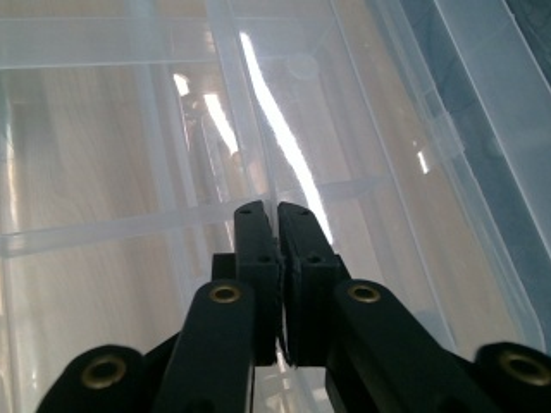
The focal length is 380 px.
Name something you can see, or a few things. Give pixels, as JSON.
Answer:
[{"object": "lid", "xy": [267, 207]}]

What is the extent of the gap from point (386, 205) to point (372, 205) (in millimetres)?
13

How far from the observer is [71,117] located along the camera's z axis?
0.258 m

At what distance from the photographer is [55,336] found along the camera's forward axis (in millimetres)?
219

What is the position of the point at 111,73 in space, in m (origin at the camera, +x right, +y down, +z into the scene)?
(-0.127, -0.103, 0.277)

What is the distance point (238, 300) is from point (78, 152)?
0.233m

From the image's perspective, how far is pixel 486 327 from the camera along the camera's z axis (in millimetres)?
312

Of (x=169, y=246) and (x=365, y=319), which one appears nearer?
(x=365, y=319)

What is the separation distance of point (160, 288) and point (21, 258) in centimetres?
9.0

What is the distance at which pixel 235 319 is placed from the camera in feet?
0.214

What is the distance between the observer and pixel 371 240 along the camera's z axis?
0.304 metres

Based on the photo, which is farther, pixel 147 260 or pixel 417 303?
pixel 417 303

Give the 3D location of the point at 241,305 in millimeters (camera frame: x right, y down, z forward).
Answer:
(-6, 18, 69)

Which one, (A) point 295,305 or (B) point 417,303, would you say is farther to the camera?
(B) point 417,303

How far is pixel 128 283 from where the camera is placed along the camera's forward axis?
242 millimetres

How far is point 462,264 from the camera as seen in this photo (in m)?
0.325

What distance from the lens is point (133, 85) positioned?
279 millimetres
